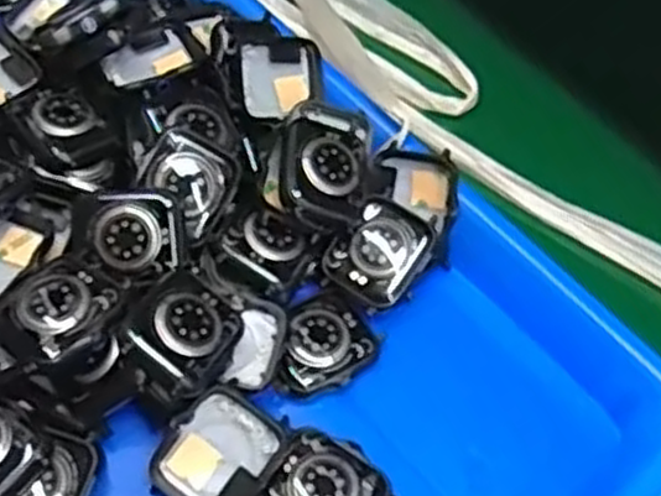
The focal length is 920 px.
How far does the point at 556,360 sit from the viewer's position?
380 millimetres

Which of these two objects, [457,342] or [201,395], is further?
[457,342]

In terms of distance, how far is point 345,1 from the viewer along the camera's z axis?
48.6 centimetres

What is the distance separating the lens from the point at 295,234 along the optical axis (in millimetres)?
366

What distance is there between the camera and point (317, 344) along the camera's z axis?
0.359 metres

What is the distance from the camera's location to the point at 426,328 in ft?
1.254

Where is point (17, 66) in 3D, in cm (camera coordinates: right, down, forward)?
(-13.9, -8.1, 40.4)

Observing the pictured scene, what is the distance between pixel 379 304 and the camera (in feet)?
1.207

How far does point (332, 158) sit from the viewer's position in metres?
0.367

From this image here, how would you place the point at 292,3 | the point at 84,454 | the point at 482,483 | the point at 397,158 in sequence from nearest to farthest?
the point at 84,454, the point at 482,483, the point at 397,158, the point at 292,3

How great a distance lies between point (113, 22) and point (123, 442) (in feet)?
0.563

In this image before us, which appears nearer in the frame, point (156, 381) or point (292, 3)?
point (156, 381)

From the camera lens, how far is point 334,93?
1.323 ft

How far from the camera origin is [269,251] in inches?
14.28

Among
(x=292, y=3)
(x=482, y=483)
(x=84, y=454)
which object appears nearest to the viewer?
(x=84, y=454)

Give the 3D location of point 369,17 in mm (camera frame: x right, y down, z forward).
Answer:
(21, -121, 486)

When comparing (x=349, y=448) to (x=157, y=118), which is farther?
(x=157, y=118)

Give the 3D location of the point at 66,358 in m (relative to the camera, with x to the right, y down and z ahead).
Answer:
(-0.092, 0.038, 0.316)

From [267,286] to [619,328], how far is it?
0.449 feet

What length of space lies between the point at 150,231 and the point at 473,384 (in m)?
0.142

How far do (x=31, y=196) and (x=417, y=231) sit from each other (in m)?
0.156

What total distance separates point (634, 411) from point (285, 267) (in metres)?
0.145

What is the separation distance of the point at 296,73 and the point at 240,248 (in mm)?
93
